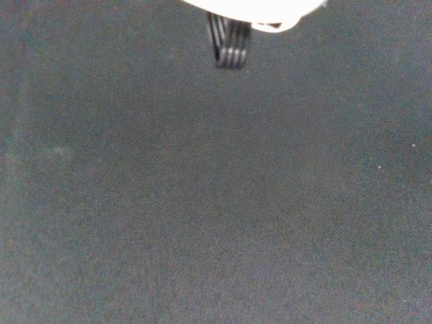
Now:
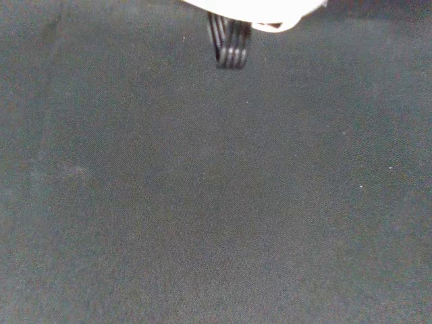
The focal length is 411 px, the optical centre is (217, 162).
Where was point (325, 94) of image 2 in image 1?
[338, 60]
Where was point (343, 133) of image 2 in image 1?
[359, 105]
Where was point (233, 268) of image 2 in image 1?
[233, 261]
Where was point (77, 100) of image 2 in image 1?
[55, 71]
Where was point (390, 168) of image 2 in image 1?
[414, 145]
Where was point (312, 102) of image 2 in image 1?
[323, 71]
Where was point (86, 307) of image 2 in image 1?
[69, 303]
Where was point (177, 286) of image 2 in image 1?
[169, 281]
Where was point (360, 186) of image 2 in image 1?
[379, 167]
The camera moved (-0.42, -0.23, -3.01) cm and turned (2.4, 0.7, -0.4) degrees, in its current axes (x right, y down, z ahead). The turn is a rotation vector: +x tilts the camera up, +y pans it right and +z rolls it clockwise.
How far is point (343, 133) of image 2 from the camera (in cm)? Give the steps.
Same point in image 1: (359, 105)
Lens distortion: small
Without the rotation = (359, 105) rotated by (-2.4, -0.7, 0.4) degrees = (353, 124)
Shift in x = 353 − 343 = 10 px
Pixels from centre = 353 − 217 = 136 px
Depth = (focal length × move right − pixels from centre × move ahead) ÷ shift = (411 × (-0.42) − 136 × (-3.01)) ÷ 10 = (-172.62 − (-409.36)) ÷ 10 = 236.74 ÷ 10 = 23.7 cm
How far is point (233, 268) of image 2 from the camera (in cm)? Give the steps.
Same point in image 1: (233, 261)
Lens distortion: small
Without the rotation = (233, 261) rotated by (-2.4, -0.7, 0.4) degrees = (227, 279)
Shift in y = 279 − 268 = 11 px
Pixels from centre = 279 − 162 = 117 px
Depth = (focal length × move down − pixels from centre × move ahead) ÷ shift = (411 × (-0.23) − 117 × (-3.01)) ÷ 11 = (-94.53 − (-352.17)) ÷ 11 = 257.64 ÷ 11 = 23.4 cm
